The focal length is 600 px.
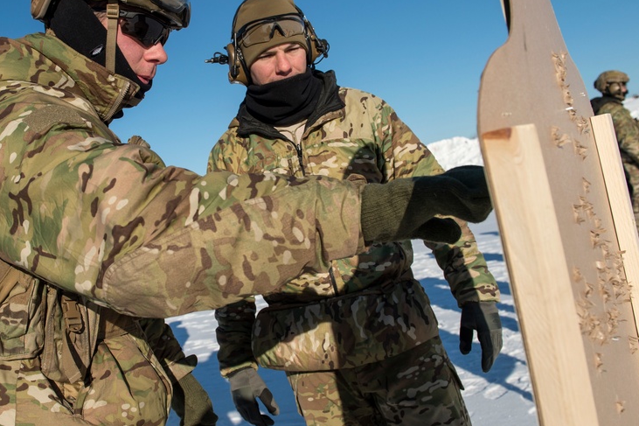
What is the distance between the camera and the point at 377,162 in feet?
7.87

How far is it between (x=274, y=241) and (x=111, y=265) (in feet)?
0.90

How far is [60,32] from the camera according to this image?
1588 mm

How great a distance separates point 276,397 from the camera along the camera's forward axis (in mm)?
4934

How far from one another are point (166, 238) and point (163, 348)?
3.93 ft

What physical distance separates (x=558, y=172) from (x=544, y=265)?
0.65 ft

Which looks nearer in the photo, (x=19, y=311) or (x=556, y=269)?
(x=556, y=269)

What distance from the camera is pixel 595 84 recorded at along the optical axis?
792 centimetres

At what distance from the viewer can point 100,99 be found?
158cm

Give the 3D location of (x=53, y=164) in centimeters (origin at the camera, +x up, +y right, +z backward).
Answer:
(8, -46, -101)

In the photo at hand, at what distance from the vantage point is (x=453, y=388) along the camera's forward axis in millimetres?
2253

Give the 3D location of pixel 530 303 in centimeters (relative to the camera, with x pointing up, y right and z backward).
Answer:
(-12, 27, -79)

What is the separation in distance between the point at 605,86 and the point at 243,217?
784cm

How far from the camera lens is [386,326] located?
214 cm

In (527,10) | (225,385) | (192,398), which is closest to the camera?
(527,10)

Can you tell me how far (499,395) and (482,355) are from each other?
2.24m

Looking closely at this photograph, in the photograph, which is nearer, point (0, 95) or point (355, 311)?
point (0, 95)

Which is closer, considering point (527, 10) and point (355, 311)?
point (527, 10)

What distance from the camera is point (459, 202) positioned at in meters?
1.08

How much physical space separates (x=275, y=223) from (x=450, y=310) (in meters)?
6.40

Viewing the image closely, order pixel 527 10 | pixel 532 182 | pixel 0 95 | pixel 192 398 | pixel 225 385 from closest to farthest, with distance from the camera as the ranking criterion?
pixel 532 182, pixel 527 10, pixel 0 95, pixel 192 398, pixel 225 385

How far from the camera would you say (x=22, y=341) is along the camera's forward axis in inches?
53.2

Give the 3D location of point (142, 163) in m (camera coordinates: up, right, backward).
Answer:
(0.09, -0.31, -1.02)
